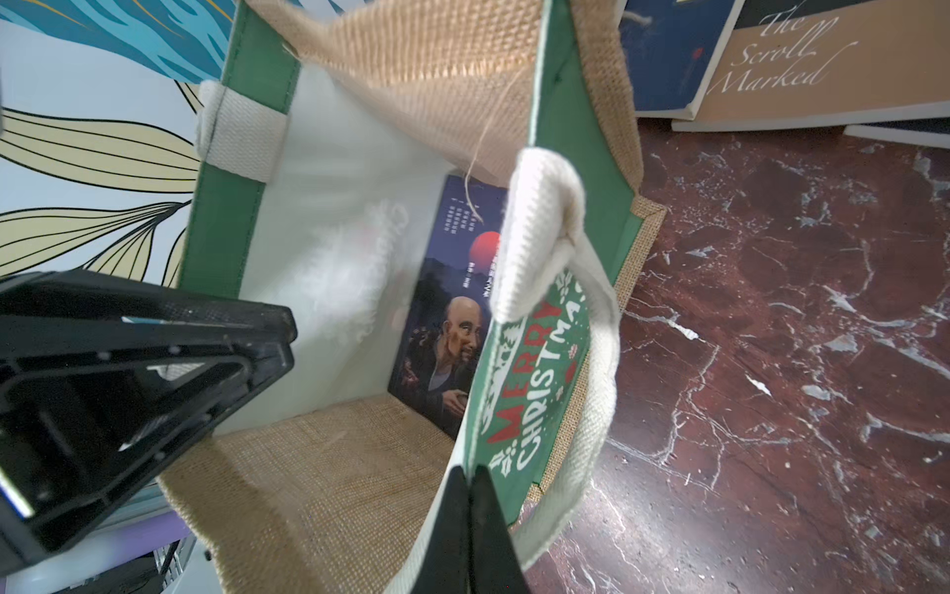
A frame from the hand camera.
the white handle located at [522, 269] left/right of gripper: right
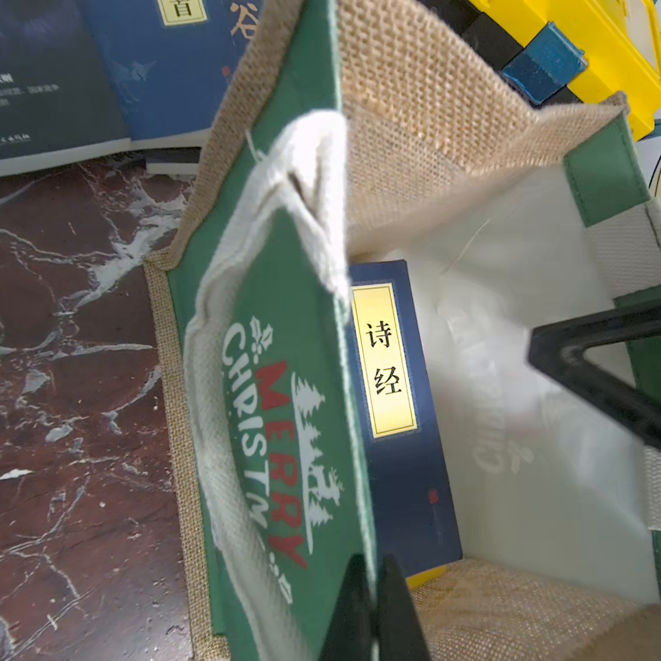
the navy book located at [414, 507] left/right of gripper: right
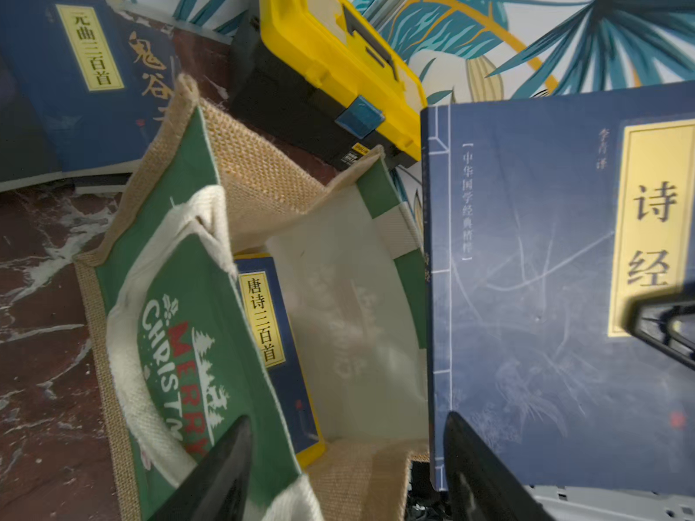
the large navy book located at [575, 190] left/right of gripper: right
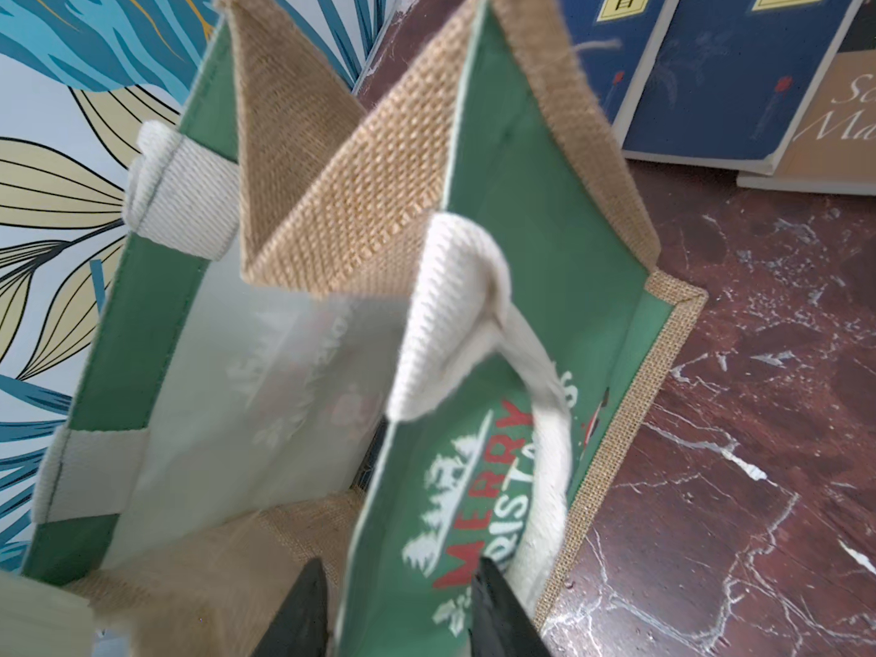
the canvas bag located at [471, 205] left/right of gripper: right
